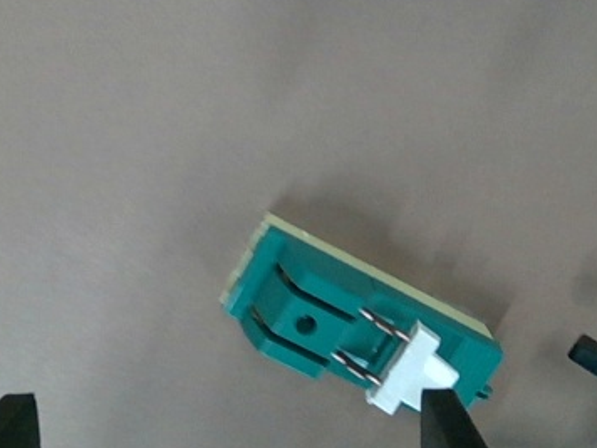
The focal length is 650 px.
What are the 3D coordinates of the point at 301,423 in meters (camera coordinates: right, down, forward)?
(0.001, 0.098, 0.332)

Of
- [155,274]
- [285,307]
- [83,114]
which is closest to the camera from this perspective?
[285,307]

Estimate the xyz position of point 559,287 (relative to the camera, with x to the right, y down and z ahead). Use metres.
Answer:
(0.124, 0.030, 0.316)

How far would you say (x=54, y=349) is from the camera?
31.4cm

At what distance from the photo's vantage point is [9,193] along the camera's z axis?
0.290 metres

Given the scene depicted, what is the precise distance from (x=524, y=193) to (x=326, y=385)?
0.131m

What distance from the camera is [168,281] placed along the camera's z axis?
306mm

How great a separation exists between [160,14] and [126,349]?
0.159m

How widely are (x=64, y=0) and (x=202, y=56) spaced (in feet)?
0.206

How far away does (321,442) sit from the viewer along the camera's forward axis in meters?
0.336

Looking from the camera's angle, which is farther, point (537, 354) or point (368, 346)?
point (537, 354)

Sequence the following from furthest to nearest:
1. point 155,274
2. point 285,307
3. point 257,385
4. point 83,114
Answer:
point 257,385
point 155,274
point 83,114
point 285,307

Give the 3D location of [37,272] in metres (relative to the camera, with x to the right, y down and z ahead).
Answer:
(-0.122, 0.023, 0.302)

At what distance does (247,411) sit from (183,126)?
145mm

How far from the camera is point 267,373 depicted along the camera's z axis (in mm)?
322

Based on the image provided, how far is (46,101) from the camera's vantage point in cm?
27.8

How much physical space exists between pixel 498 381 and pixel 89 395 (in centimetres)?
20.1

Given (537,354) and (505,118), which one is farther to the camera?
(537,354)

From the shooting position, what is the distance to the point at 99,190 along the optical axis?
29.1 cm

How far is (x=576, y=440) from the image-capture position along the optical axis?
0.343 metres

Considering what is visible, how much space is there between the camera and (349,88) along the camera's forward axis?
282 millimetres

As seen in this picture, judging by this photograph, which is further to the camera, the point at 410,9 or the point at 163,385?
the point at 163,385

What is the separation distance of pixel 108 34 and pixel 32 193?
8.1 cm
